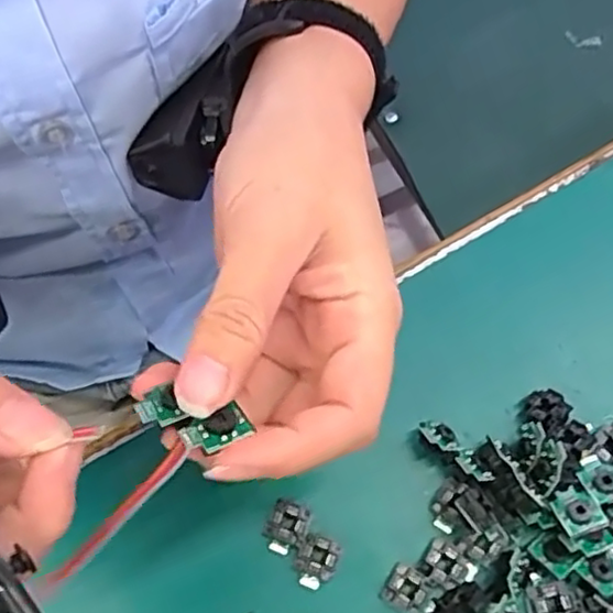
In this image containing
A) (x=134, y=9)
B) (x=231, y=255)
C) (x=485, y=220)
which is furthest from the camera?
(x=485, y=220)

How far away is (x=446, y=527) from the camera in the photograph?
10.28 inches

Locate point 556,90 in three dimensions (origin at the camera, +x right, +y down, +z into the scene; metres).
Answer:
(0.247, -0.213, 0.736)

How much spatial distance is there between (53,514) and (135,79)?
0.168 meters

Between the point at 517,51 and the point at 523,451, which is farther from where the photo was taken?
the point at 517,51

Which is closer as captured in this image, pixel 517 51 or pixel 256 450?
pixel 256 450

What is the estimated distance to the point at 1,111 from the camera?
25.5cm

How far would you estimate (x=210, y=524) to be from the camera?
10.25 inches

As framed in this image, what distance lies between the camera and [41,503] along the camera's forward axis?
16.4 centimetres

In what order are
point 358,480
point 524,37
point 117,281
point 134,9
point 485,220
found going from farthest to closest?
point 524,37
point 117,281
point 485,220
point 358,480
point 134,9

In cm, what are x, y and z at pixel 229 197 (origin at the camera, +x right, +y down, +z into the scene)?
(-2.2, -3.1, 20.3)

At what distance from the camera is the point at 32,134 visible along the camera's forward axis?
0.876ft

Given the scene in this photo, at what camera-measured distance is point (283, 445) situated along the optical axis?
0.180 metres

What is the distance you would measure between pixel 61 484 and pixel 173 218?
0.683 feet

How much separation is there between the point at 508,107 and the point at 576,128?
8.2cm

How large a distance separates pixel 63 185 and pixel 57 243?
0.047m

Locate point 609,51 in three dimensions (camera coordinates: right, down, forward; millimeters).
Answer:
(283, -239, 699)

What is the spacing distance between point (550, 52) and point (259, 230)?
25.33 inches

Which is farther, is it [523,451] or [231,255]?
[523,451]

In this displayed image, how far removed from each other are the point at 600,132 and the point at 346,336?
0.589 m

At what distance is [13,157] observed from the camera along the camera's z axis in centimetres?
27.8

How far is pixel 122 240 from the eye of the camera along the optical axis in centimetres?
34.9

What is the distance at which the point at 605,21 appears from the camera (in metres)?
0.721
